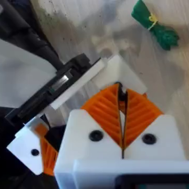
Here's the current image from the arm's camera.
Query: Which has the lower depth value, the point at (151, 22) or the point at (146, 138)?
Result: The point at (146, 138) is nearer the lens.
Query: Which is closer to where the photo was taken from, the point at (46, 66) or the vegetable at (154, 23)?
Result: The point at (46, 66), it seems.
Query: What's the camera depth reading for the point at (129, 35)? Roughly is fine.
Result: About 0.36 m from the camera.
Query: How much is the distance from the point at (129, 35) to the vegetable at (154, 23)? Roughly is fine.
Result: That's roughly 0.05 m.
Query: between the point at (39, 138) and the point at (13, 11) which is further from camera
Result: The point at (39, 138) is the farther one.
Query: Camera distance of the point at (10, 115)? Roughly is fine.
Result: 0.22 m.
